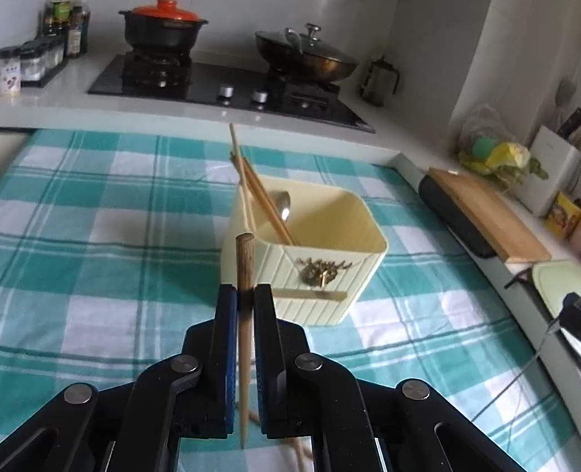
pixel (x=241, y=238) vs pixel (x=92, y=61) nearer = Pixel (x=241, y=238)
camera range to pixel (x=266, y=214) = 39.7cm
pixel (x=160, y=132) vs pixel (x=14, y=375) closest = Pixel (x=14, y=375)
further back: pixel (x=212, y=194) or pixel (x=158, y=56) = Pixel (x=158, y=56)
